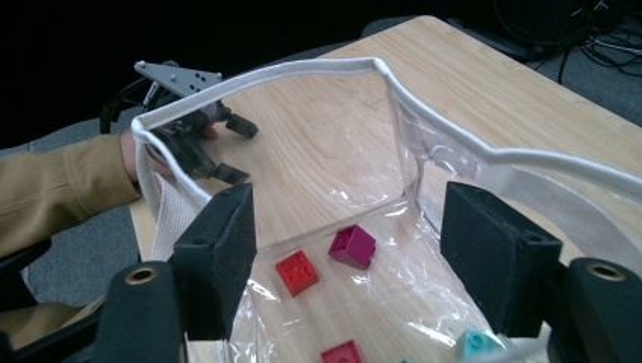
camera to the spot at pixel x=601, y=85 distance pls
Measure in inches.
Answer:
approx. 53.1 in
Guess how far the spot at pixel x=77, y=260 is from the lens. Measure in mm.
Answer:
approx. 1121 mm
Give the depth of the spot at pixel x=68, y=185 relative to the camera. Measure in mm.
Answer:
approx. 367 mm
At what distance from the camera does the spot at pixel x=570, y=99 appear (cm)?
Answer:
approx. 44.9 cm
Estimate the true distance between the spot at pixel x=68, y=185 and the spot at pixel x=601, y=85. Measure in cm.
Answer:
approx. 179.1 cm
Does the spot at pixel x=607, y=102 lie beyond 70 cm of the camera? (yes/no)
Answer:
yes
